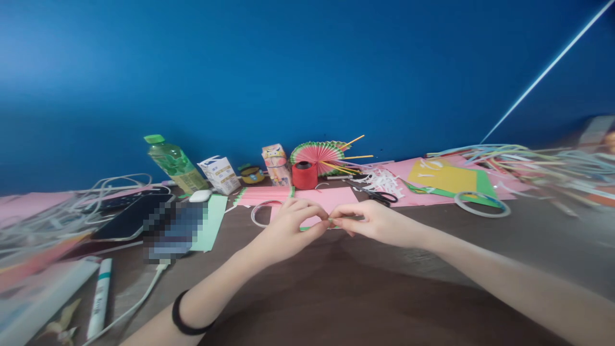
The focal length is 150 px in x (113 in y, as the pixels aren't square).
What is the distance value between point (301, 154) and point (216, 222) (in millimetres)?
293

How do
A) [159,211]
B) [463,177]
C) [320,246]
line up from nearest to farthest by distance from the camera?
[320,246] → [159,211] → [463,177]

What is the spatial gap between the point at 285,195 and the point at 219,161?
0.196 metres

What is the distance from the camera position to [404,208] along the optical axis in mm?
349

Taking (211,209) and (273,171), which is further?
(273,171)

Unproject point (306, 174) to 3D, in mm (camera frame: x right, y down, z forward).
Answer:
(11, 1, 391)

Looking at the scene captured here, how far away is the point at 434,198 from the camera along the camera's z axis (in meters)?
0.369

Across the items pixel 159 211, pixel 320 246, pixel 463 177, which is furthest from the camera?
pixel 463 177

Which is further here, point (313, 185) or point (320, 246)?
point (313, 185)

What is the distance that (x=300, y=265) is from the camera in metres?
0.247

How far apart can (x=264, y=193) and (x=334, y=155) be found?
0.230 metres

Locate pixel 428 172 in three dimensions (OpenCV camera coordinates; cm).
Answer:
(37.2, -1.0, 45.1)

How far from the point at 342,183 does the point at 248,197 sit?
0.262 m

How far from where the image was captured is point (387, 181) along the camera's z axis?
16.77 inches

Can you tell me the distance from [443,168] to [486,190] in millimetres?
115

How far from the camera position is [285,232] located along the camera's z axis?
18.3cm

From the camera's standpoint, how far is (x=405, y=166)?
0.483 metres

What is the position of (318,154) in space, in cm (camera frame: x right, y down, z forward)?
(4.3, -6.9, 40.2)

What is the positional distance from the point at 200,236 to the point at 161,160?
239 mm

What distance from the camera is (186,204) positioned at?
1.344ft

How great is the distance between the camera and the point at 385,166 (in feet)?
1.633

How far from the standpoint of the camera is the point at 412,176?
1.461 ft

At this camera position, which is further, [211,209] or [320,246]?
[211,209]
